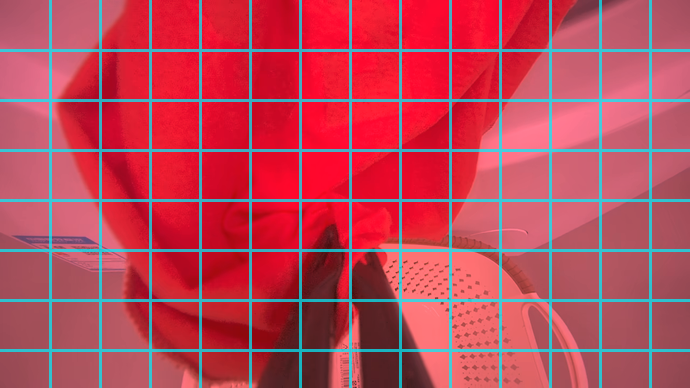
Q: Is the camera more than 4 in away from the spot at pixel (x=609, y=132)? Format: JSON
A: {"answer": true}
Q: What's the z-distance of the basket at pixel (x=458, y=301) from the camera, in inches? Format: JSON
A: {"answer_in": 13.2}
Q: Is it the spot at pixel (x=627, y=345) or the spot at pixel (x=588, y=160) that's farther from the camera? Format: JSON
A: {"answer": "spot at pixel (x=627, y=345)"}
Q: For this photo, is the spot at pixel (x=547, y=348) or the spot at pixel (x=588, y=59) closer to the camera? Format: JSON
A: {"answer": "spot at pixel (x=588, y=59)"}
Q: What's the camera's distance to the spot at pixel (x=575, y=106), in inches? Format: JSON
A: {"answer_in": 6.0}
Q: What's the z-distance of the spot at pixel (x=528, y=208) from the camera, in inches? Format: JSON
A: {"answer_in": 9.2}
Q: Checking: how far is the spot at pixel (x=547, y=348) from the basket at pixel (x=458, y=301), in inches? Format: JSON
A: {"answer_in": 7.6}
